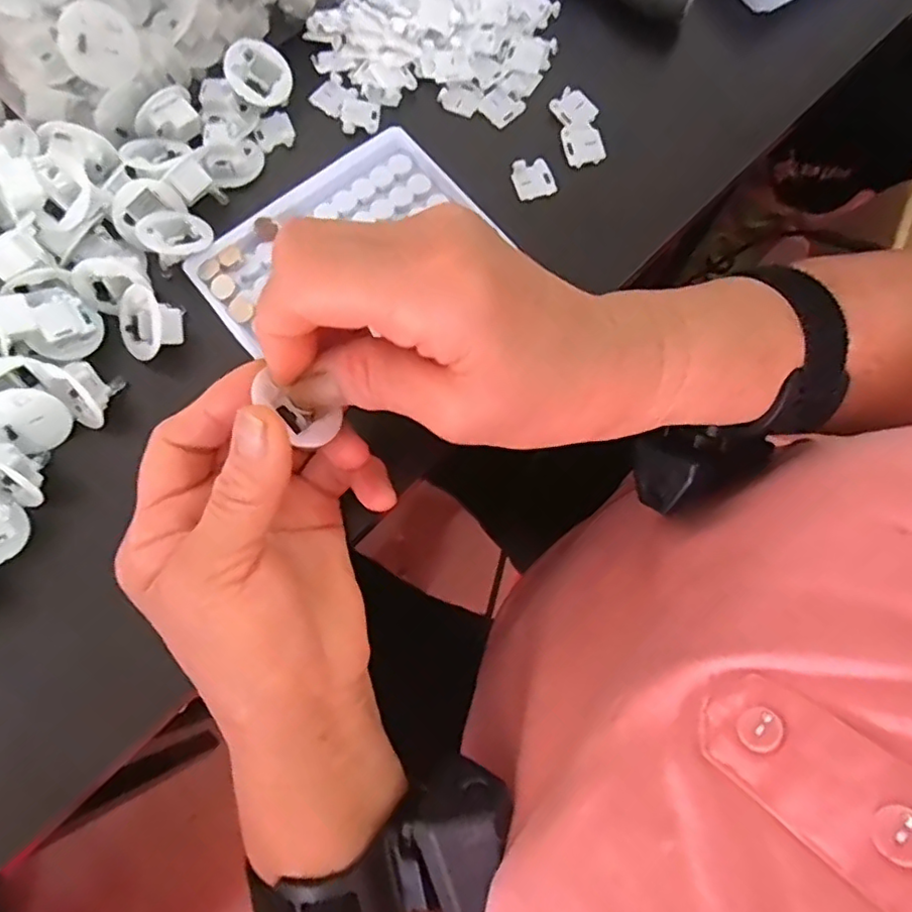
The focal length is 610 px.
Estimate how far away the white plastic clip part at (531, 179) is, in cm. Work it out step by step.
Endpoints: (512, 184), (552, 173)
Actual size ≈ 2.2 cm
Apparent size = sqrt((552 - 512)^2 + (184 - 173)^2) = 41 px
Distance = focal length * actual size / apparent size = 610 * 2.2 / 41 = 32.7 cm
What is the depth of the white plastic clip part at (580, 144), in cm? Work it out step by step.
Endpoints: (570, 125), (579, 169)
Actual size ≈ 2.4 cm
Apparent size = sqrt((579 - 570)^2 + (169 - 125)^2) = 45 px
Distance = focal length * actual size / apparent size = 610 * 2.4 / 45 = 32.5 cm
